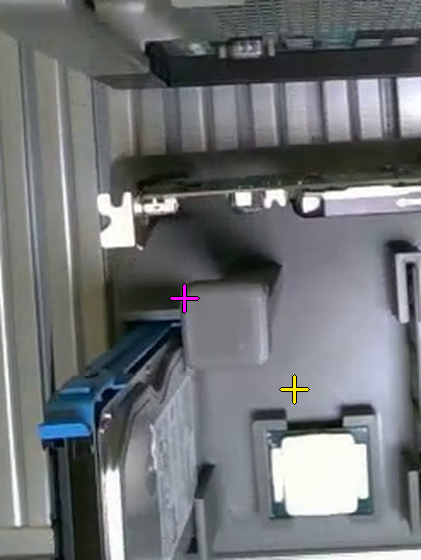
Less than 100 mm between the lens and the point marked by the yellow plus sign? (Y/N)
N.
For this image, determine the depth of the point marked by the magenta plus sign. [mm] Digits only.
231
